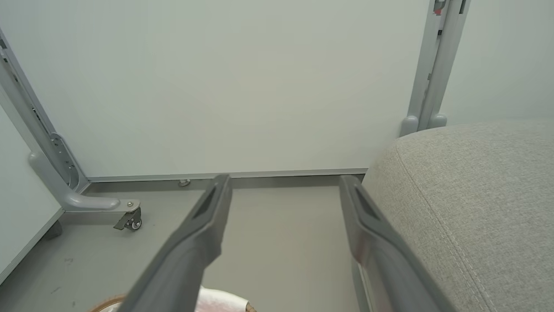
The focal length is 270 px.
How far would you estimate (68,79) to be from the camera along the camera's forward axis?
26.20 inches

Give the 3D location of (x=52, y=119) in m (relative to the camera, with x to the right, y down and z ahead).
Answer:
(-0.622, -0.100, 0.731)

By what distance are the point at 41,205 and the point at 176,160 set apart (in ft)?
1.139

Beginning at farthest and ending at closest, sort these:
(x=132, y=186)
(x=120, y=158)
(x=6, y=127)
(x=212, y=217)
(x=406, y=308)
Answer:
(x=132, y=186) → (x=120, y=158) → (x=6, y=127) → (x=212, y=217) → (x=406, y=308)

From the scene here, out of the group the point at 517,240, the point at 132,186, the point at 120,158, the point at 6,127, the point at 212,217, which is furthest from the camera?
the point at 132,186

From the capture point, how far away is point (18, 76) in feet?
2.133

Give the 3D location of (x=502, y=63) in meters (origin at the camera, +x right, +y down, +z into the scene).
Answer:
(0.515, -0.211, 0.605)

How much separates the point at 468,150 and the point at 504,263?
0.545 ft

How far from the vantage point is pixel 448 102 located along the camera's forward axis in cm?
66.6

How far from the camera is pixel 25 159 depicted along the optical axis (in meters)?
0.624

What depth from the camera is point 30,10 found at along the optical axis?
1.895 feet

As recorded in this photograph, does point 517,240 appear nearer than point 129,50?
Yes

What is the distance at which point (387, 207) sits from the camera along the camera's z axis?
365 mm

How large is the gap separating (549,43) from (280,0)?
601 millimetres

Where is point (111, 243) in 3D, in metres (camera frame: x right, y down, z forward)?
(-0.450, 0.238, 0.720)

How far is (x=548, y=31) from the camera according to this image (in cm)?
56.1

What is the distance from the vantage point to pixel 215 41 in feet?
1.998

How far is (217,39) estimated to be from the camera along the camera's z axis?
60.6cm

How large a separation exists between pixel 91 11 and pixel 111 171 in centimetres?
45.3

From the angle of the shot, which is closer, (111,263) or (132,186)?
(111,263)

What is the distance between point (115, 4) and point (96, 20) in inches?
2.42

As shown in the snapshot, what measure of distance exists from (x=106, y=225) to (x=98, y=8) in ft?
1.886

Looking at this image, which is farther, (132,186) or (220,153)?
(132,186)
